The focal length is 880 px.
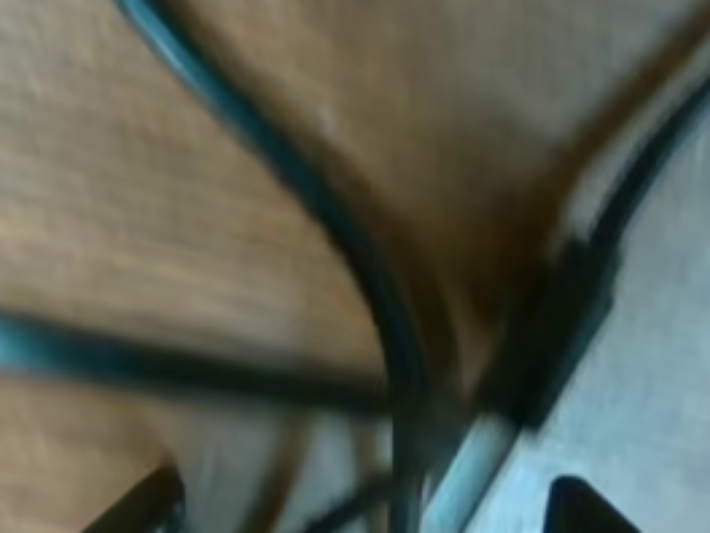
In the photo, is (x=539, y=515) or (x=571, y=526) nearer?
(x=571, y=526)

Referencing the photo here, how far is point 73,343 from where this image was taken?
0.084 metres

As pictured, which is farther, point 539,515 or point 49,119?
point 539,515

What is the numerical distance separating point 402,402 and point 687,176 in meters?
0.038

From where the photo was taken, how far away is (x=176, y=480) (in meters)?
0.092

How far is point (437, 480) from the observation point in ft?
0.336

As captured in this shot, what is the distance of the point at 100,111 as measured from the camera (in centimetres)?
7.4

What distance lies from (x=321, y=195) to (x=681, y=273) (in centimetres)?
4.2

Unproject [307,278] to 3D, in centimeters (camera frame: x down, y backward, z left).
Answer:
(0.1, -8.6, 0.5)

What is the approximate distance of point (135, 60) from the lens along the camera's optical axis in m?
0.072

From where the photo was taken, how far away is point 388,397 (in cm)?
9.5

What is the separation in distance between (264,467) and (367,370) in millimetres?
16

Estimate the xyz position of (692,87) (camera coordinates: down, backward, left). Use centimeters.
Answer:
(-1.8, -8.4, -3.3)

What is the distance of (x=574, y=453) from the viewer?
0.345 ft

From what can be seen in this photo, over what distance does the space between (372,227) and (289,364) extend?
0.67 inches

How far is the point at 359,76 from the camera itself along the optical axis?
77 millimetres

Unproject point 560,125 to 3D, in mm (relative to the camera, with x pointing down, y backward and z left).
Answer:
(-14, -84, -20)

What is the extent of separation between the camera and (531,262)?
0.297ft

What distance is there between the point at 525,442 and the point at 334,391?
0.025m

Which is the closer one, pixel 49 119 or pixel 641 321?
pixel 49 119
